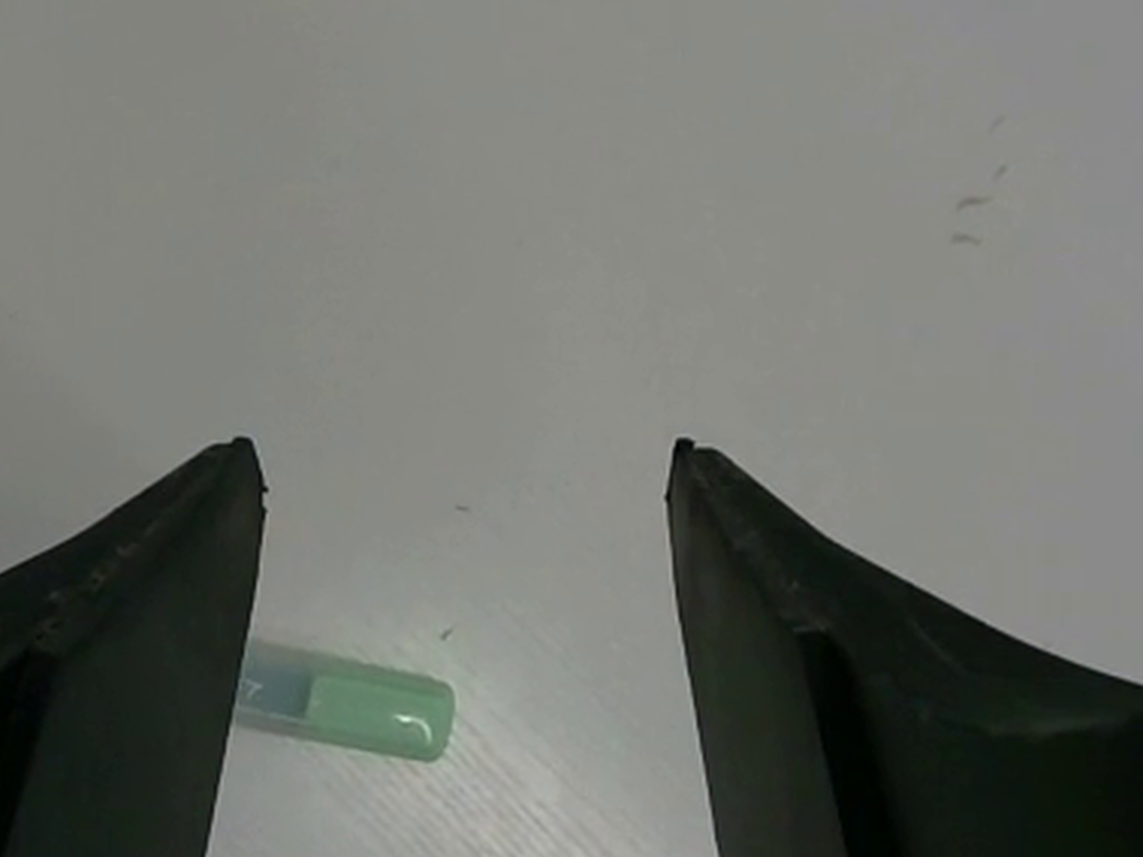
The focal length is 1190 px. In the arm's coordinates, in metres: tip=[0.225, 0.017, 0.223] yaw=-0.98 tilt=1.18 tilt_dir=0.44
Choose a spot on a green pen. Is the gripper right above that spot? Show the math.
Green pen: pixel (348, 704)
Where the gripper would land: (224, 584)
Offset right in the picture ≈ 0.036 m
Offset up in the picture ≈ -0.034 m
Picture right, in the arm's axes = (cos(yaw), sin(yaw)) = (cos(-0.98), sin(-0.98)) = (0.557, -0.830)
Picture up, in the arm's axes = (-sin(yaw), cos(yaw)) = (0.830, 0.557)
Move = offset right · picture right + offset up · picture up = 0.036 · (0.557, -0.830) + (-0.034) · (0.830, 0.557) = (-0.008, -0.049) m
New position = tip + move = (0.225, 0.017) + (-0.008, -0.049) = (0.217, -0.032) m
Length of the move = √((-0.008)² + (-0.049)²) = 0.050 m
Lined up (within 0.02 m)? 0.050 ≥ 0.02, so no
